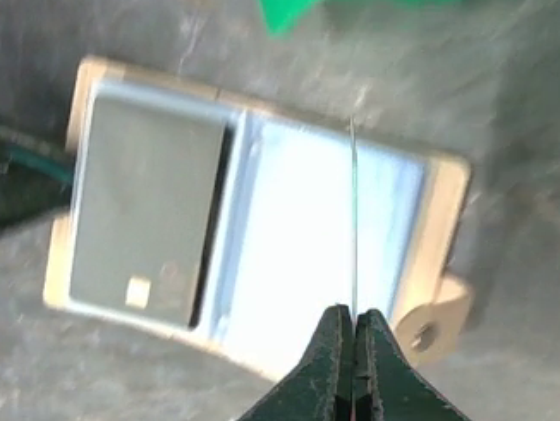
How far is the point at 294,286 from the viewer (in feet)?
0.863

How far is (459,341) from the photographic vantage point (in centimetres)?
24.3

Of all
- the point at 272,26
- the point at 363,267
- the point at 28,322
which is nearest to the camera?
the point at 272,26

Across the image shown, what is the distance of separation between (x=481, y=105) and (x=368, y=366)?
0.479ft

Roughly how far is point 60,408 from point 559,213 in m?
0.245

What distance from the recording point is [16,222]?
272 millimetres

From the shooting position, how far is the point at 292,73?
254 millimetres

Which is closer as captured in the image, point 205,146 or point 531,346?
point 531,346

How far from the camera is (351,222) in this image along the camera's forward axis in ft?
0.823

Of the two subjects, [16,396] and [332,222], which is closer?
[332,222]

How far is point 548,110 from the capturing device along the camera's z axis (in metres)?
0.218

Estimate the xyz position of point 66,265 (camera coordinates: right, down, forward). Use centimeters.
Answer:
(-8.7, 2.3, 28.9)

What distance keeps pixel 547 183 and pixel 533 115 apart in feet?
0.076

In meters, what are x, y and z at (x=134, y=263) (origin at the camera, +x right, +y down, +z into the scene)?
(-0.057, 0.022, 0.278)

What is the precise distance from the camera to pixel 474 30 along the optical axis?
224mm

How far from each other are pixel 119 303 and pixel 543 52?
0.189m

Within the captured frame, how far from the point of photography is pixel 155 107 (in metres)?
0.269

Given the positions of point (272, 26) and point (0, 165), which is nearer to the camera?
point (272, 26)

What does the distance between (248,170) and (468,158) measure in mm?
86

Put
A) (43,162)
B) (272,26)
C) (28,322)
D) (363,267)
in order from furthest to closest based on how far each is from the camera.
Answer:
(28,322)
(43,162)
(363,267)
(272,26)

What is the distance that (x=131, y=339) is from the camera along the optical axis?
30.5cm

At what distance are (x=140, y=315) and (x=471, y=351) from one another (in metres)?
0.134

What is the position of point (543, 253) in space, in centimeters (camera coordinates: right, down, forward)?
(9.2, 1.5, 22.5)
